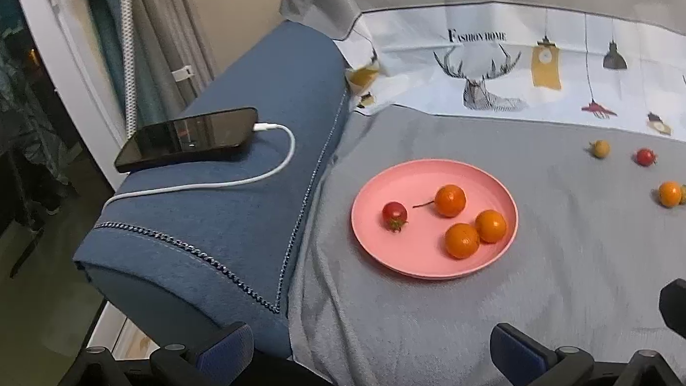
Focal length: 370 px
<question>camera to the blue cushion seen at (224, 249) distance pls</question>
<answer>28.9cm</answer>
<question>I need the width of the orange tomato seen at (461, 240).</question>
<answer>3.9cm</answer>
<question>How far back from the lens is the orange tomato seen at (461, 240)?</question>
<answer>39.0cm</answer>
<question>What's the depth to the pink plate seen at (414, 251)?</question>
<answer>41.8cm</answer>
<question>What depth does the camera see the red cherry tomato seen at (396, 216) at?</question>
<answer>43.0cm</answer>
